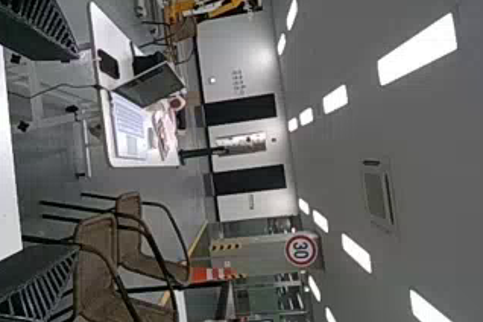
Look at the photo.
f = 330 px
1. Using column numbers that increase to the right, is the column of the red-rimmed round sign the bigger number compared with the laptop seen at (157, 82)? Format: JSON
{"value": "yes"}
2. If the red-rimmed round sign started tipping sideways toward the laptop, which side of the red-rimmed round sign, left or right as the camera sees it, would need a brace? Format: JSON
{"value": "left"}
